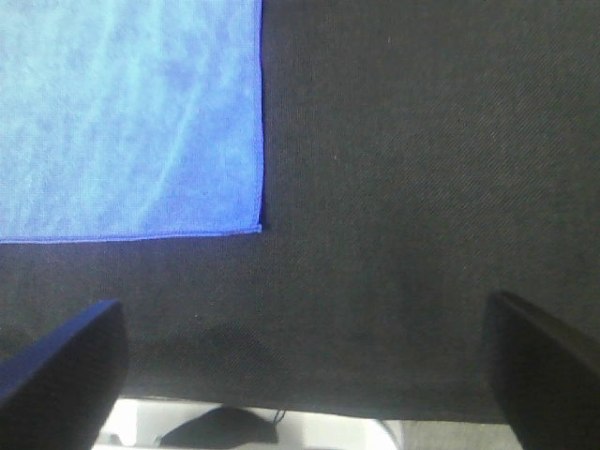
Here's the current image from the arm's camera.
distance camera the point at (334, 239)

304 millimetres

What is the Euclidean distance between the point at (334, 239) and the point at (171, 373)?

146 millimetres

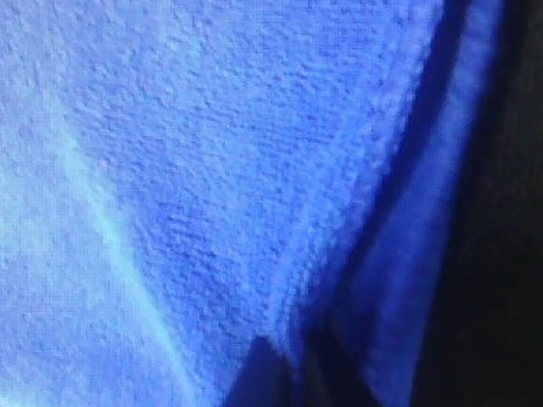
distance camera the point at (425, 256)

107 millimetres

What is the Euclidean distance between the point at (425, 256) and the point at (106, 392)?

80 millimetres

